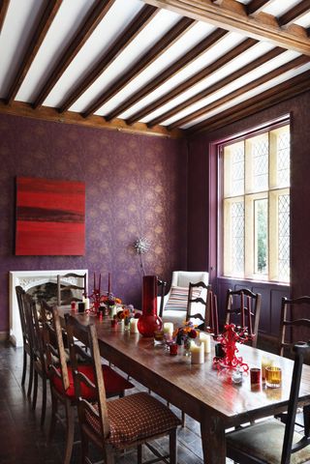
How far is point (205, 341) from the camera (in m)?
2.36
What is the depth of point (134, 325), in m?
2.83
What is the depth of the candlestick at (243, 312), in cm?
247.9
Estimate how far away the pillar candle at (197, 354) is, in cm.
215.9
